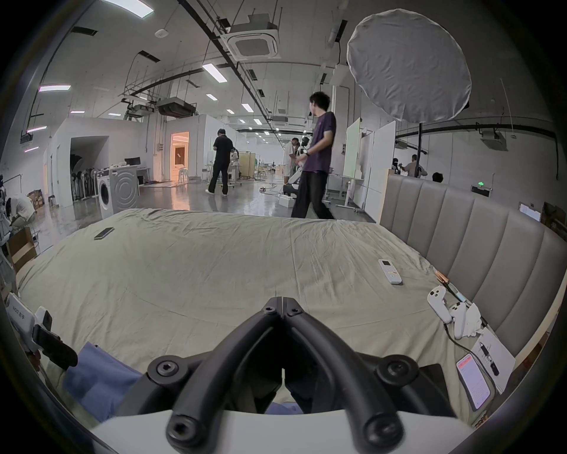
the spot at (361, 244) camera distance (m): 0.711
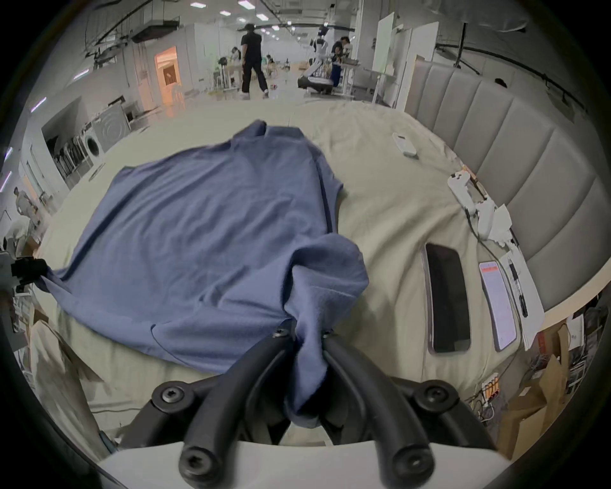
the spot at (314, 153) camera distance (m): 0.343
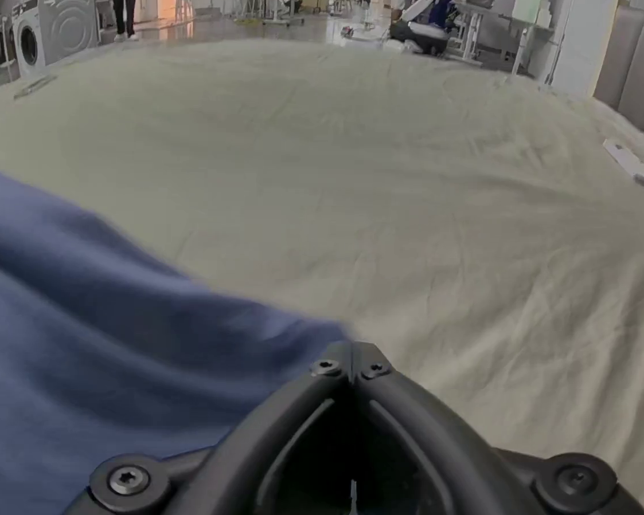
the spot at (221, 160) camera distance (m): 0.308
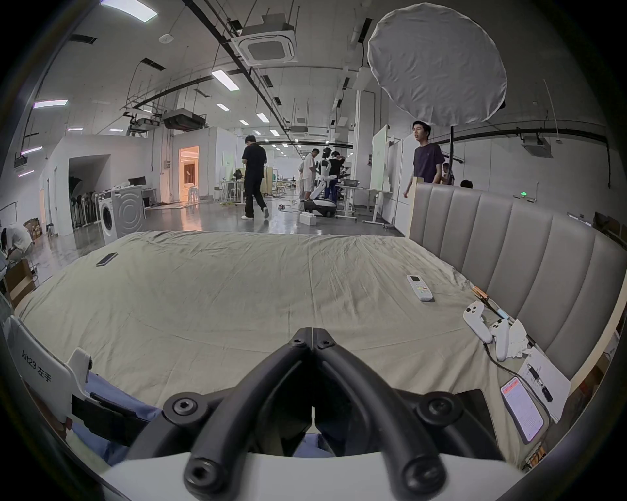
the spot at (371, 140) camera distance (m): 5.012
